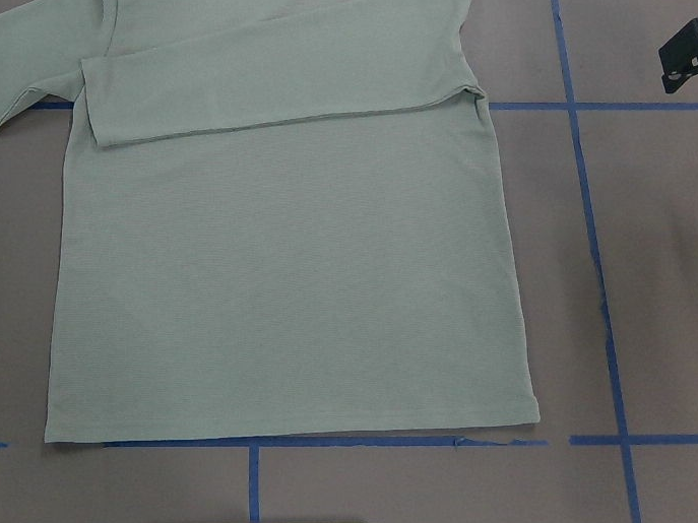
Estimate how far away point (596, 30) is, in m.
0.943
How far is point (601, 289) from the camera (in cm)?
82.0
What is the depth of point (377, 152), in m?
0.876
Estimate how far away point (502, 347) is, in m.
0.793
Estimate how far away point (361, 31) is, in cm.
93.4
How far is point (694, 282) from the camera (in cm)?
82.4
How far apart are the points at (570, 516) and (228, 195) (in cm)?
50.5
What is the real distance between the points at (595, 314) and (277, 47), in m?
0.503
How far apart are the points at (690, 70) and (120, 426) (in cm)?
67.7
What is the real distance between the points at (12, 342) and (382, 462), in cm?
42.5
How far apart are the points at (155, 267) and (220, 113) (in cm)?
21.1
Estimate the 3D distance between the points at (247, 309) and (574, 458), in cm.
38.4
